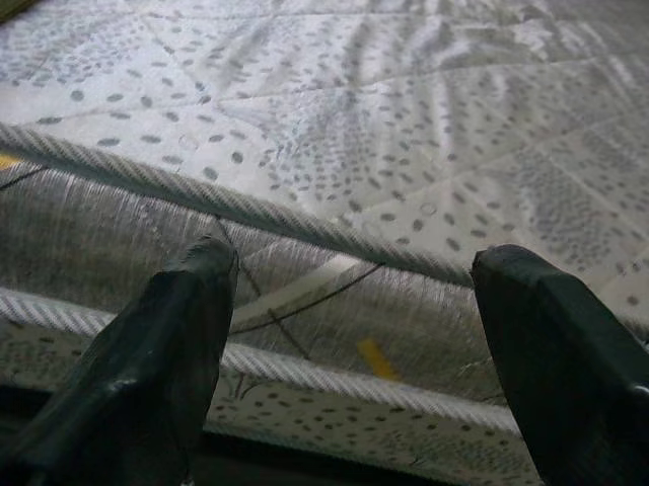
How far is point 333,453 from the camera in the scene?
304 mm

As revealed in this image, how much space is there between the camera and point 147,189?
0.573ft

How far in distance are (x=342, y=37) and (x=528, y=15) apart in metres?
0.376

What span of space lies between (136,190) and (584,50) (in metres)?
0.587

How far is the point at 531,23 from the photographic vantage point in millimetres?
538

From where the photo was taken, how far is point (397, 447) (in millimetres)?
271

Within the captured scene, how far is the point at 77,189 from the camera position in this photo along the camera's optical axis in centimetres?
17.0

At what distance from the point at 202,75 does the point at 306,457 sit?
0.926 ft

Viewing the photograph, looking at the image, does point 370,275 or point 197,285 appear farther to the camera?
point 370,275

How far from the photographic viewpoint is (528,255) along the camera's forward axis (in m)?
0.087

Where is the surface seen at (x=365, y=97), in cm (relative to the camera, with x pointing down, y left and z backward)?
(-9.6, -2.7, -28.0)

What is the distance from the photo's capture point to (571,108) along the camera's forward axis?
381mm

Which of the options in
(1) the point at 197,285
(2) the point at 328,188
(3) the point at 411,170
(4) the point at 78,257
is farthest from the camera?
(3) the point at 411,170

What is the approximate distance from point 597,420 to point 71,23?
11.67 inches

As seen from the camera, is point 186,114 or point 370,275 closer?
point 370,275

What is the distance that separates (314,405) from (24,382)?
7.86 inches

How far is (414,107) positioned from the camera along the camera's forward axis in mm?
290

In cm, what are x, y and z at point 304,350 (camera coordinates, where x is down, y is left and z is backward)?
(5.4, 1.0, -20.1)

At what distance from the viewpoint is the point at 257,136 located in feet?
0.715

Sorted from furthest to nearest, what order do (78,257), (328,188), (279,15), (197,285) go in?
1. (279,15)
2. (328,188)
3. (78,257)
4. (197,285)

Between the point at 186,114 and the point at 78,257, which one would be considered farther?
the point at 186,114

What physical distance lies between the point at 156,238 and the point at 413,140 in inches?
6.55

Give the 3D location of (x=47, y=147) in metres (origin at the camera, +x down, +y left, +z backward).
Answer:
(-0.039, 0.117, -0.172)
